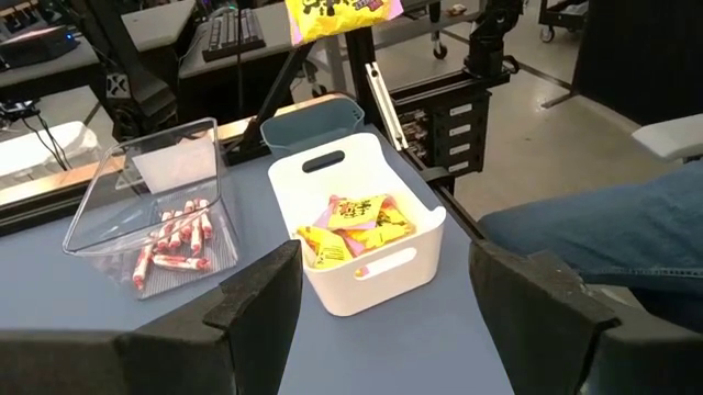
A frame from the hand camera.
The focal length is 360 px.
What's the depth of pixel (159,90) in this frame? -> 53.4 centimeters
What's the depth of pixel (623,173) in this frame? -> 160.7 centimeters
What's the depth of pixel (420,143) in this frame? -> 71.1 centimeters
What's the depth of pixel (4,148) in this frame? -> 142.0 centimeters
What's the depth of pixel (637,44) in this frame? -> 174.0 centimeters
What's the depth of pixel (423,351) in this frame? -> 30.6 centimeters
